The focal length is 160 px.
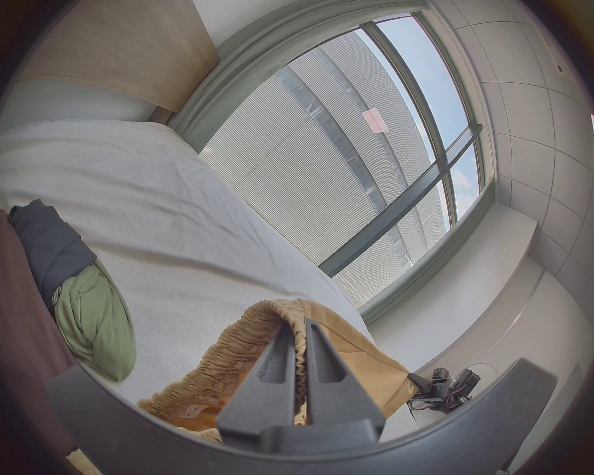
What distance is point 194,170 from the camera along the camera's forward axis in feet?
2.010

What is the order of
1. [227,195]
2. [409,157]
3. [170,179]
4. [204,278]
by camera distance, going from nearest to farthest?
[204,278]
[170,179]
[227,195]
[409,157]

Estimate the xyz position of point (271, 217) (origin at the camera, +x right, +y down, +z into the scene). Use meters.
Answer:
(-0.174, -0.145, 1.150)

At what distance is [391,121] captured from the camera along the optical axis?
97.8 cm

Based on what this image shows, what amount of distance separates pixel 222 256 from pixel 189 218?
0.476 ft

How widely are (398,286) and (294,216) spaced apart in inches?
52.59

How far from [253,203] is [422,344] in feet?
7.140

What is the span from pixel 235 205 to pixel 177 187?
32.7 cm

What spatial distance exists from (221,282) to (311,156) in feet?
3.199

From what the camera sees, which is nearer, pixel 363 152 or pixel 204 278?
pixel 204 278

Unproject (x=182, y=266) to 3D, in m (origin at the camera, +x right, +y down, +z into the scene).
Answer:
(-0.227, 0.059, 0.280)

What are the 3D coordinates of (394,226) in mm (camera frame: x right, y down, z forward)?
(886, -102, 1304)

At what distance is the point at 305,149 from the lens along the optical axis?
0.987 meters

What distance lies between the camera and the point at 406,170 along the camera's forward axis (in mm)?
1197

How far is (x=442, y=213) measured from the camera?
1398 millimetres

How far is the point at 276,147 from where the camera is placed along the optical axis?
0.941 metres

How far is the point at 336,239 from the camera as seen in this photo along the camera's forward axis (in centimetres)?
136.9

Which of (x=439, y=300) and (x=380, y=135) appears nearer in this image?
(x=380, y=135)

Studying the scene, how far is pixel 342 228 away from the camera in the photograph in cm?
133.3

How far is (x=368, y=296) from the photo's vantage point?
165.8 cm

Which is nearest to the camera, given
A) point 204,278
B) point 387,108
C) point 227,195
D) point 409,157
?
point 204,278

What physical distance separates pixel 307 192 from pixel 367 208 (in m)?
0.564

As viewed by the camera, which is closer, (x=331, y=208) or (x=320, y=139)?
(x=320, y=139)
